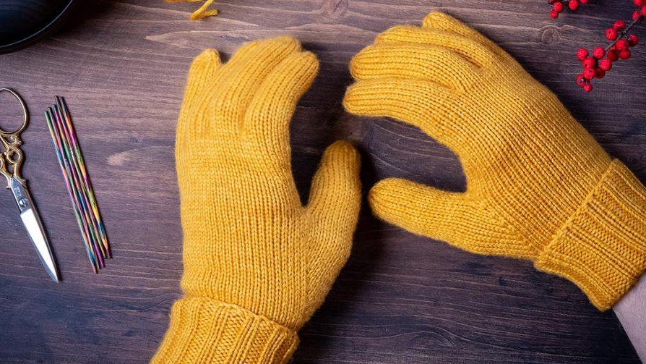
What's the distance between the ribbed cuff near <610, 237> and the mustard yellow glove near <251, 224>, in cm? 23.8 centimeters
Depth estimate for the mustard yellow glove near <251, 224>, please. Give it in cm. 53.5 centimeters
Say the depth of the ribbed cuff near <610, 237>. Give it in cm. 52.8 centimeters
